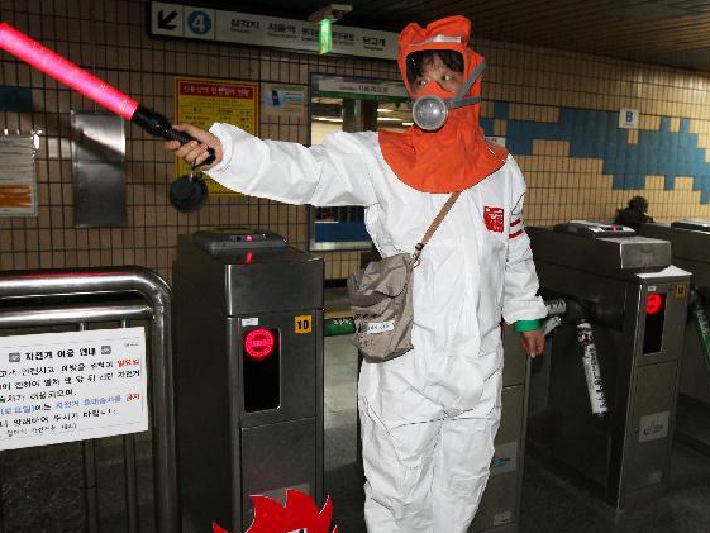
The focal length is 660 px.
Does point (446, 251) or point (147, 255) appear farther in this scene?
point (147, 255)

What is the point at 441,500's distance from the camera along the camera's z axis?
6.95 ft

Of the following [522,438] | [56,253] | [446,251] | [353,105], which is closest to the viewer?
[446,251]

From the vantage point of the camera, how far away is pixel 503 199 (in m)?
2.12

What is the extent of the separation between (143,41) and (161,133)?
4.08m

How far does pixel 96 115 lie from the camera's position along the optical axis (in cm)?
522

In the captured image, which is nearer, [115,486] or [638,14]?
[115,486]

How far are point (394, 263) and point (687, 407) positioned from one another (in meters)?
2.85

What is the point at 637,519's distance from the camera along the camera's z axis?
9.29ft

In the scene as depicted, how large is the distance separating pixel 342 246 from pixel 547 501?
384 centimetres

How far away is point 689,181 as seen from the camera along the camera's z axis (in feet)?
28.4

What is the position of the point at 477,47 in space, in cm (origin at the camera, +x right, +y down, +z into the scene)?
(123, -219, 679)

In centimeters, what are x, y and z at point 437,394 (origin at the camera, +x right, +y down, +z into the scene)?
(25, 39, 199)

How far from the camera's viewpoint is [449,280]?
6.49 ft

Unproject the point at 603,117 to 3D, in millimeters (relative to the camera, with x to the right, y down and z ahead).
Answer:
(2841, -1701, 7698)

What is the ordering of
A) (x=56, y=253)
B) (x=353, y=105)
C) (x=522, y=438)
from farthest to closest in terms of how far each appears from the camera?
1. (x=353, y=105)
2. (x=56, y=253)
3. (x=522, y=438)

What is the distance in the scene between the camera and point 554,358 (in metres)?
3.30

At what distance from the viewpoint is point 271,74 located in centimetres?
586

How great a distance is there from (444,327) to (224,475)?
2.93 feet

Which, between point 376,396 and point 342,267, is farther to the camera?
point 342,267

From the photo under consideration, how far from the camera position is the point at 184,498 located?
9.29 feet

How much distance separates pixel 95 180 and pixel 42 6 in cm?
128

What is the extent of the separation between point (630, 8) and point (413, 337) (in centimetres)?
472
